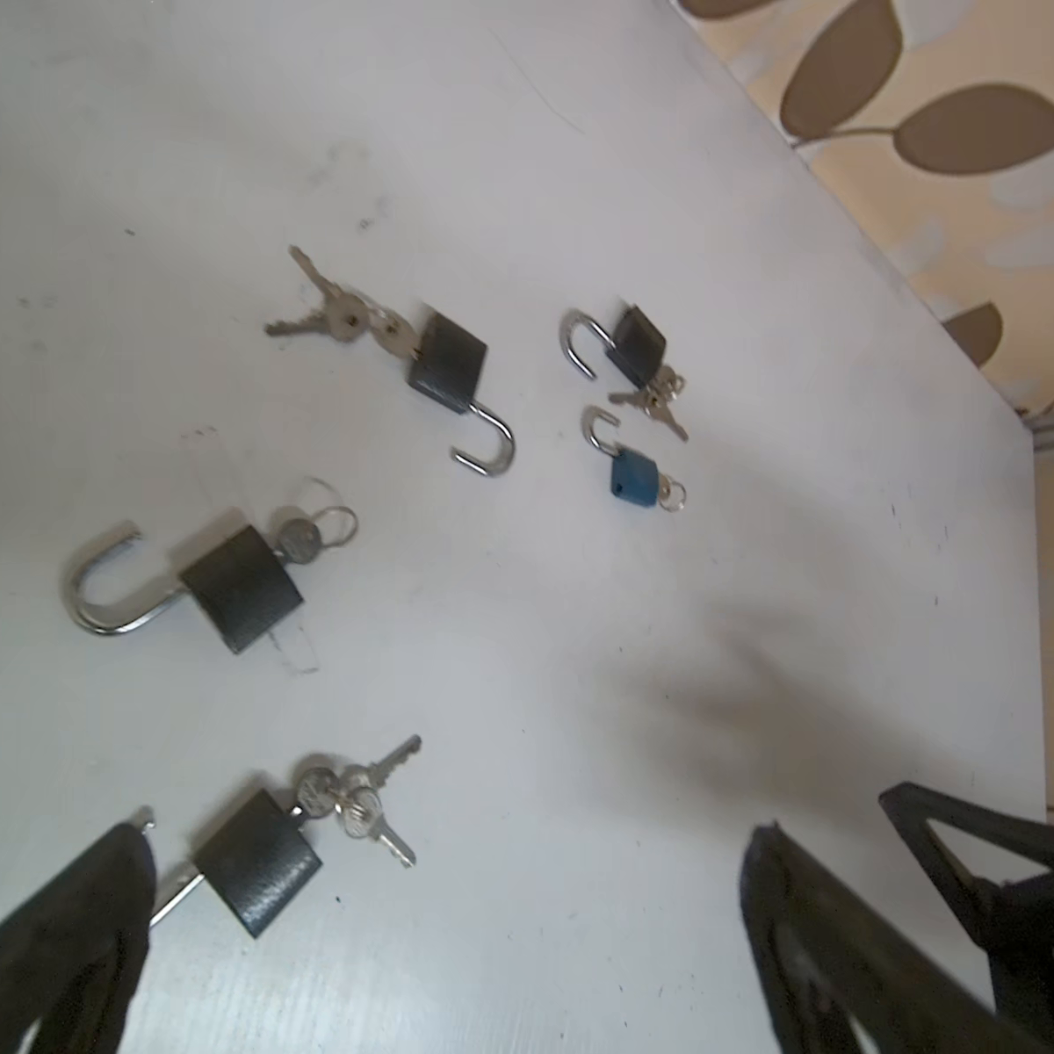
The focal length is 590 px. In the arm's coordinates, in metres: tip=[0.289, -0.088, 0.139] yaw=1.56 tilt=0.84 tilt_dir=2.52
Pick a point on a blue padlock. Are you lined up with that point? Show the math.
Blue padlock: pixel (641, 485)
Where the gripper would land, going straight down: (239, 748)
Error right in the image: about 0.193 m
Error up in the image: about 0.110 m
Image right, in the arm's axes = (cos(yaw), sin(yaw)) = (cos(1.56), sin(1.56)) = (0.011, 1.000)
Image up, in the arm's axes = (-sin(yaw), cos(yaw)) = (-1.000, 0.011)
Move = error right * image right + error up * image up = 0.193 * (0.011, 1.000) + 0.110 * (-1.000, 0.011) = (-0.108, 0.194) m
Goal = tip + move = (0.289, -0.088) + (-0.108, 0.194) = (0.181, 0.106) m
Distance to move = sqrt((-0.108)^2 + 0.194^2) = 0.222 m
Lined up (within 0.02 m)? 0.222 >= 0.02, so no
